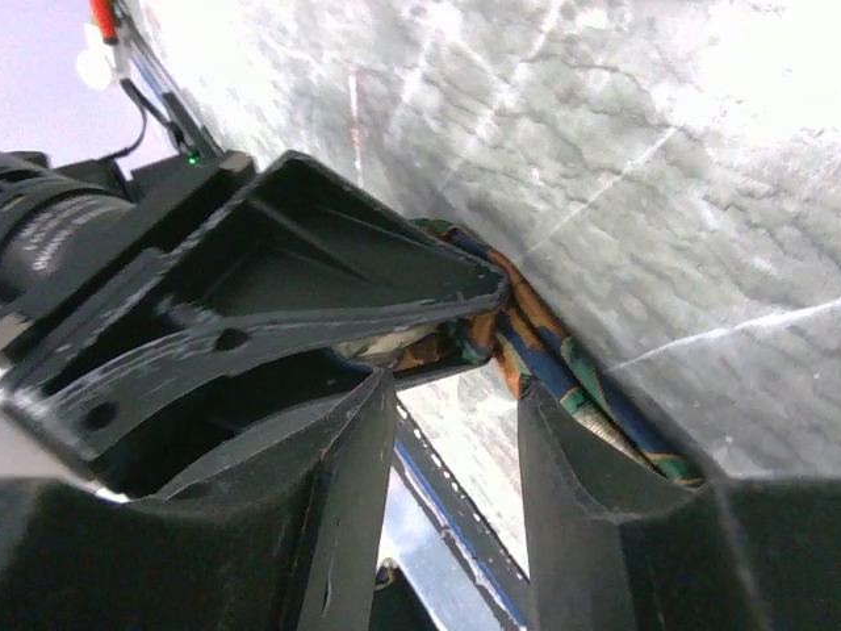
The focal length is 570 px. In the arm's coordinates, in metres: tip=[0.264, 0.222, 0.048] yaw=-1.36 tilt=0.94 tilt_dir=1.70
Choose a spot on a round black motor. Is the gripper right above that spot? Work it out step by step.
Round black motor: pixel (4, 216)
Going straight down, the gripper lands at: (563, 321)
Error right in the picture ≈ -0.116 m
Error up in the picture ≈ 0.020 m
Picture right, in the arm's axes = (cos(yaw), sin(yaw)) = (cos(-1.36), sin(-1.36)) = (0.209, -0.978)
Picture up, in the arm's axes = (-sin(yaw), cos(yaw)) = (0.978, 0.209)
Move = error right * picture right + error up * picture up = -0.116 * (0.209, -0.978) + 0.020 * (0.978, 0.209) = (-0.005, 0.118) m
Target = tip + move = (0.264, 0.222) + (-0.005, 0.118) = (0.259, 0.340) m
Length of the move = sqrt((-0.005)^2 + 0.118^2) = 0.118 m
Lined up (within 0.02 m)? 0.118 >= 0.02, so no
